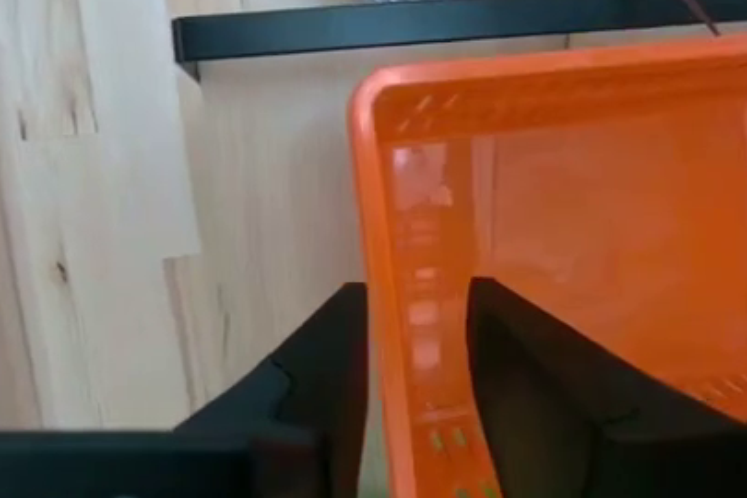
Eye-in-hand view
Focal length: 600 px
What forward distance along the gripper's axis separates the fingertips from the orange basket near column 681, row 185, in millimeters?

89

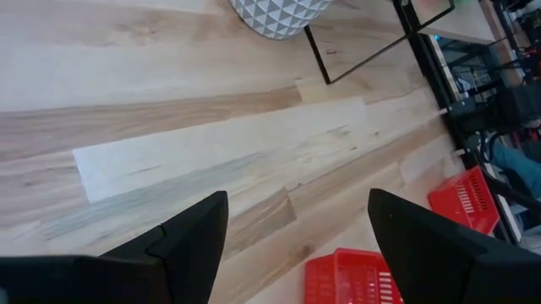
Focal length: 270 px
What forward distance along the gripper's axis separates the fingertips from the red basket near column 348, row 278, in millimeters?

172

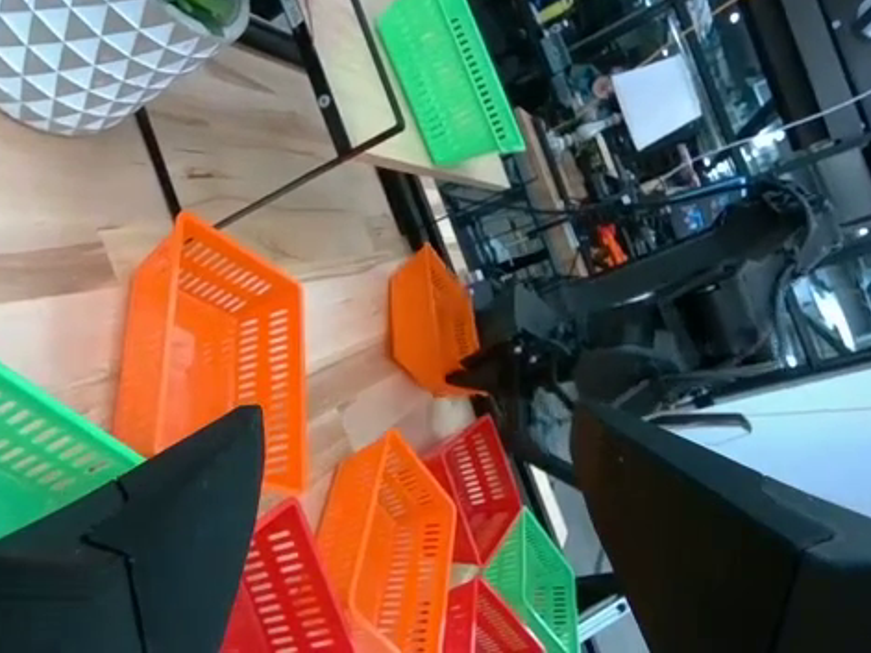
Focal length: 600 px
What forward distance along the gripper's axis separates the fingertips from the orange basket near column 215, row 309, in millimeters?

313

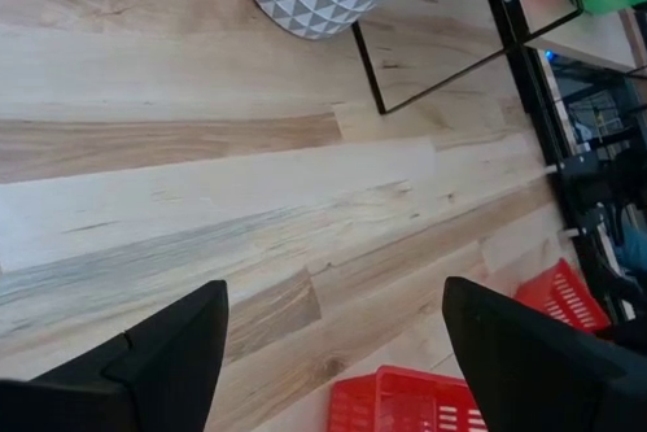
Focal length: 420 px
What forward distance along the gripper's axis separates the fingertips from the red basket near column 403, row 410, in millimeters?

181

